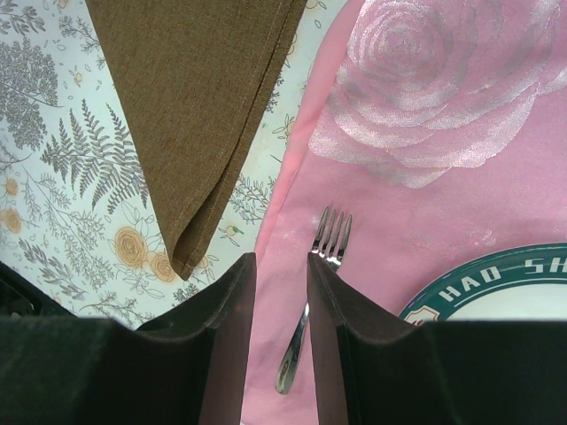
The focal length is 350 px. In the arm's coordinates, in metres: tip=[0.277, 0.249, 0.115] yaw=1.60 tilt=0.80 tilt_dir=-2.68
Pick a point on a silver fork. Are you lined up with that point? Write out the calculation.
Silver fork: pixel (328, 239)
Going straight down, the gripper lands at: (336, 224)
Offset right in the picture: about -0.005 m
Offset up in the picture: about -0.011 m
Picture right, in the arm's axes = (cos(yaw), sin(yaw)) = (cos(1.60), sin(1.60)) = (-0.029, 1.000)
Picture up, in the arm's axes = (-sin(yaw), cos(yaw)) = (-1.000, -0.029)
Move = offset right * picture right + offset up * picture up = -0.005 * (-0.029, 1.000) + (-0.011) * (-1.000, -0.029) = (0.011, -0.005) m
Goal = tip + move = (0.277, 0.249) + (0.011, -0.005) = (0.288, 0.244) m
Distance to move = sqrt(0.011^2 + (-0.005)^2) = 0.012 m
Lined up (within 0.02 m)? 0.012 < 0.02, so yes
